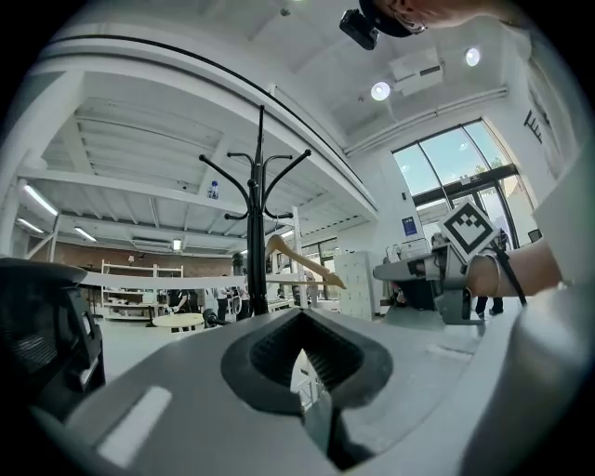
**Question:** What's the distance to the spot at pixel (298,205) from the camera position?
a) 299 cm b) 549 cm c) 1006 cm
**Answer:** a)

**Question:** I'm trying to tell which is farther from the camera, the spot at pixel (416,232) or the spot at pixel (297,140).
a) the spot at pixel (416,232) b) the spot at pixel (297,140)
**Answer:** a)

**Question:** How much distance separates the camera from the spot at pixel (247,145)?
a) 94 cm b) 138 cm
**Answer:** b)

